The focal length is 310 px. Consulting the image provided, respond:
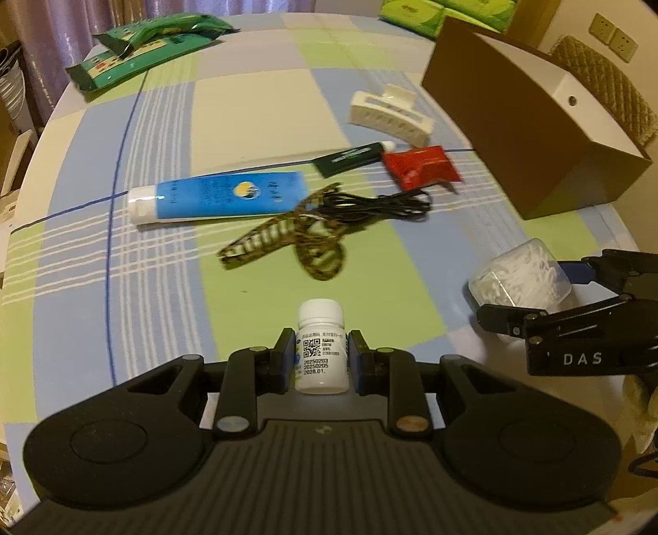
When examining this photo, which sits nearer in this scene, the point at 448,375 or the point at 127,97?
the point at 448,375

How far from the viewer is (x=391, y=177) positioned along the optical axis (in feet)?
0.869

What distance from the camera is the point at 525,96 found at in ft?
0.712

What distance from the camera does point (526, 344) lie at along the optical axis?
133 mm

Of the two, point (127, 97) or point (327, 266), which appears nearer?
point (327, 266)

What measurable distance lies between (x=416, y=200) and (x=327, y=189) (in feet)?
0.246

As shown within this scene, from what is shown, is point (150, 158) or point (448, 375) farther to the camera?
point (150, 158)

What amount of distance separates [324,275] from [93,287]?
0.552ft

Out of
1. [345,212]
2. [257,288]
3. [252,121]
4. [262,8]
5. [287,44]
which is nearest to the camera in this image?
[257,288]

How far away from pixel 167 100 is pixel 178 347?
0.896 feet

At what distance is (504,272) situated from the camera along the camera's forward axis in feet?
0.602

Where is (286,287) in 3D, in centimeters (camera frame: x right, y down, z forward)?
(-2.4, 1.6, 19.9)

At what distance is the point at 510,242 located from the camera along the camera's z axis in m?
0.250

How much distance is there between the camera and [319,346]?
5.44 inches

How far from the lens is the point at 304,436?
2.25 inches

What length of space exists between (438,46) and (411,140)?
167 mm

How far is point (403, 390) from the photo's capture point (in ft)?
0.249

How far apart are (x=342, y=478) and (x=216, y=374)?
0.203ft

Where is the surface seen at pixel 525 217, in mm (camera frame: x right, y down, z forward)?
(210, -47, 267)

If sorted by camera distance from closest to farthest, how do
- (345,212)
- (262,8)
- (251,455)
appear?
(251,455), (345,212), (262,8)

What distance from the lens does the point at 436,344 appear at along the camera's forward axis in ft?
0.631

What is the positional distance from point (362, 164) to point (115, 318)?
9.25 inches

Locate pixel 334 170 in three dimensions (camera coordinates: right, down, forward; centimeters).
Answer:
(1.0, -7.9, 25.6)
